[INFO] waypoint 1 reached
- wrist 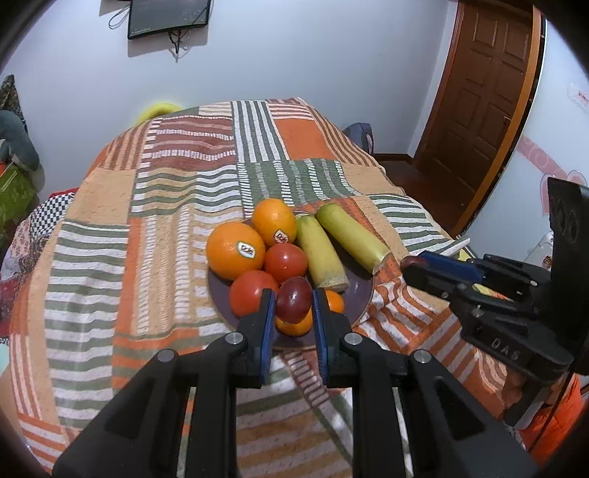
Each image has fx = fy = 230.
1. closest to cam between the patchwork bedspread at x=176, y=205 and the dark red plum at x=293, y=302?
The dark red plum
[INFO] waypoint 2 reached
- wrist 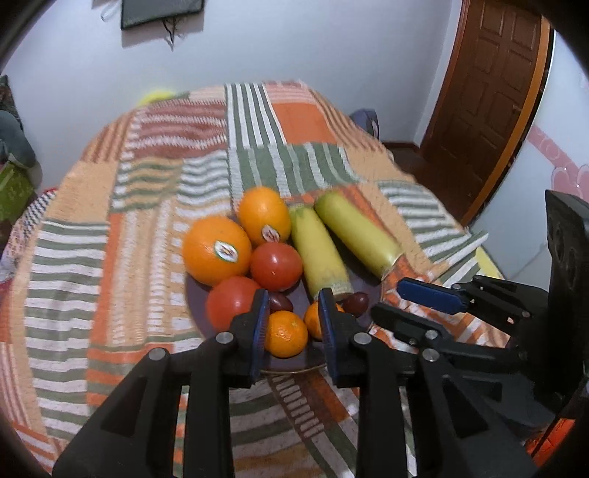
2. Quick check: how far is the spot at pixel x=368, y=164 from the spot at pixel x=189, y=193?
333 mm
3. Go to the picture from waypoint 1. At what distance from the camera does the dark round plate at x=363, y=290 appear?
242 mm
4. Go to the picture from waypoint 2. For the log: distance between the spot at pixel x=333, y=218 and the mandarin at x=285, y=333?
123 mm
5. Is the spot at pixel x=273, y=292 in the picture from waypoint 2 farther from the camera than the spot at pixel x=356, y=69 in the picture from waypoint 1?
No
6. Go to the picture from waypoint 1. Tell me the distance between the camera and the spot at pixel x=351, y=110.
1406 mm
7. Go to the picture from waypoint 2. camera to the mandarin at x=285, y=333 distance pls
157 mm
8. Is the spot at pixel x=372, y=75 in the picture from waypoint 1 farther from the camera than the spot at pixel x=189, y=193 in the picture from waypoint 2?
Yes
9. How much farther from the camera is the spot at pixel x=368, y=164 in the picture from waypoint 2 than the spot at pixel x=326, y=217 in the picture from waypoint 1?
140 mm
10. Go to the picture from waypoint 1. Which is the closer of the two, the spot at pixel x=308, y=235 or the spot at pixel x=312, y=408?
The spot at pixel x=312, y=408
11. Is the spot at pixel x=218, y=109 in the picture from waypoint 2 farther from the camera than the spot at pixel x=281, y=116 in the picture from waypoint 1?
No
